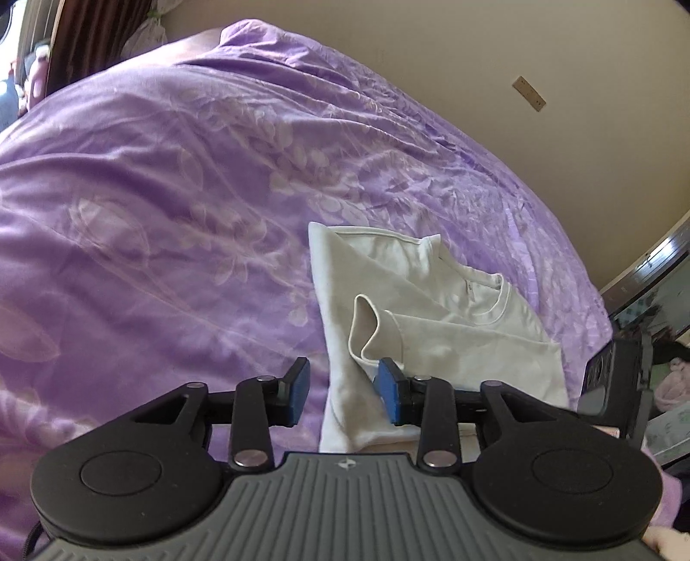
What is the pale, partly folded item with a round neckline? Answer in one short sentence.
It is a white shirt.
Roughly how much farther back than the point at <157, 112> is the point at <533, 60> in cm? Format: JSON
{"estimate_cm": 102.6}
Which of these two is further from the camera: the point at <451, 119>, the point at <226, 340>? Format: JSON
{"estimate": "point at <451, 119>"}
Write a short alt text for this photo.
Robot gripper facing a white shirt on a purple bed
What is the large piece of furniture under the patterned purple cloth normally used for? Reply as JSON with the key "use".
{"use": "sleeping or resting"}
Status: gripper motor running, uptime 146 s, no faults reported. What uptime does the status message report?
146 s
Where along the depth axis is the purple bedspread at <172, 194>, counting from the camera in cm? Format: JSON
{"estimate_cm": 24.3}
